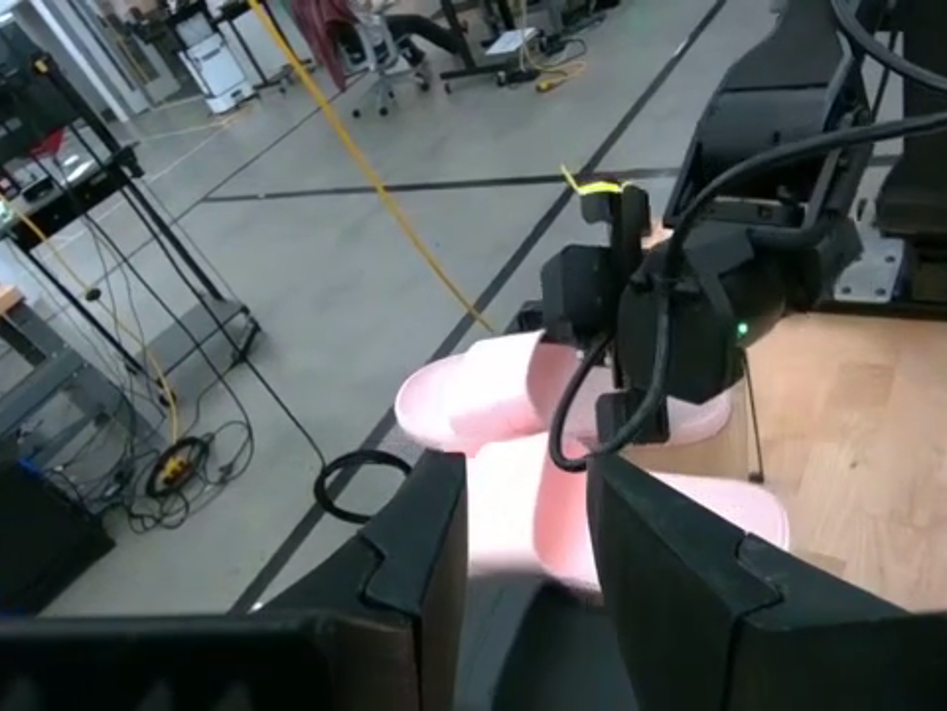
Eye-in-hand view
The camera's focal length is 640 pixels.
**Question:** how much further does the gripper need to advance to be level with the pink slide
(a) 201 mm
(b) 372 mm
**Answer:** b

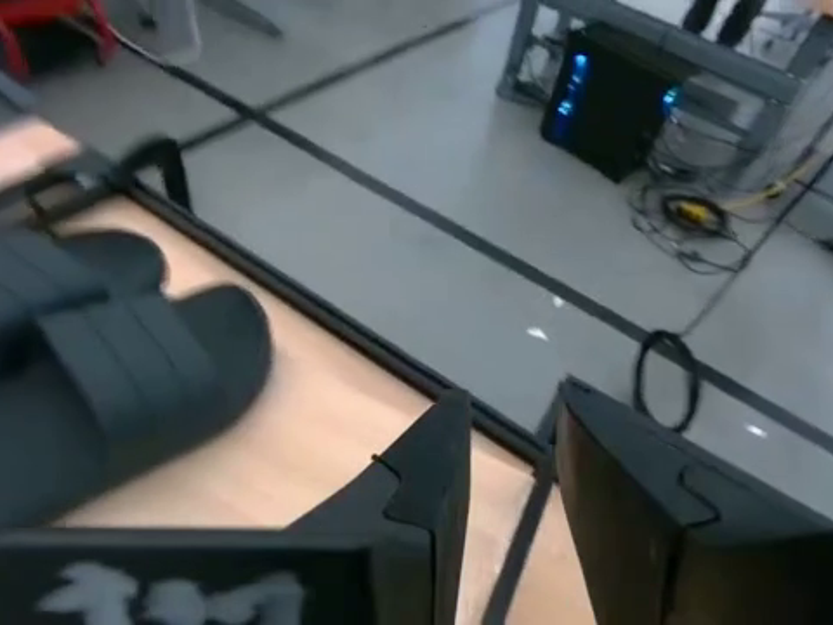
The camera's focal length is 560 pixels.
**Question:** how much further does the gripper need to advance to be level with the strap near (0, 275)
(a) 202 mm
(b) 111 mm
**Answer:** a

